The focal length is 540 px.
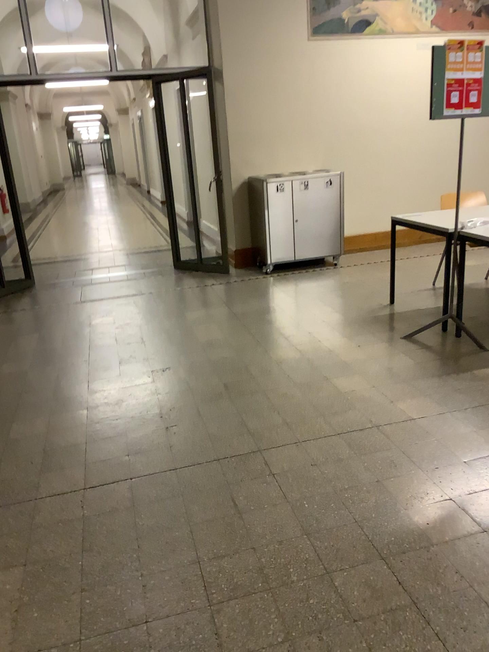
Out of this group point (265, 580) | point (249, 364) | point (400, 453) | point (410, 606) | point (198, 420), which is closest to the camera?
point (410, 606)

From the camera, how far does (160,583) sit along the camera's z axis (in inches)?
71.3

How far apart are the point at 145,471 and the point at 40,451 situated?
0.61 metres

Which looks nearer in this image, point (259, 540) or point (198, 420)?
point (259, 540)

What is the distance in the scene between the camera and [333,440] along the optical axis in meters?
2.57

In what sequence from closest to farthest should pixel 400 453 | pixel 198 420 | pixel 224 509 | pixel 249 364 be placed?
pixel 224 509 < pixel 400 453 < pixel 198 420 < pixel 249 364

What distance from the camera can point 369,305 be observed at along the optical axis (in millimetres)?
4484

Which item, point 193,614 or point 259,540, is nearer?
point 193,614

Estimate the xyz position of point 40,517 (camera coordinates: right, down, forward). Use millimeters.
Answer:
(-816, 798, 2186)

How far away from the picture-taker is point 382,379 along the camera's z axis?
3.15m

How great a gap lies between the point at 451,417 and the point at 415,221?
172 centimetres

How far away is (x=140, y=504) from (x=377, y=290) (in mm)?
3314

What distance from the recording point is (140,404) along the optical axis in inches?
121

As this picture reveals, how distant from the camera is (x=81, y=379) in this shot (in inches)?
137

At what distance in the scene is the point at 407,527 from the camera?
1.96 metres

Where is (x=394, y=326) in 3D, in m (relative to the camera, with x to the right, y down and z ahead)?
(1.11, 0.05, 3.98)

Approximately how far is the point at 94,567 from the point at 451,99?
316cm

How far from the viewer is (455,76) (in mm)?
3271

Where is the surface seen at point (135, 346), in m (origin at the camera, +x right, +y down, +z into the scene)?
(-0.79, 0.20, 3.97)

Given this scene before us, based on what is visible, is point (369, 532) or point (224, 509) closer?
point (369, 532)

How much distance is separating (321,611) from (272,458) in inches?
33.9

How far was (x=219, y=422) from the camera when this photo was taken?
2.83m

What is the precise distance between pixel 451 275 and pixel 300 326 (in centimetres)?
114
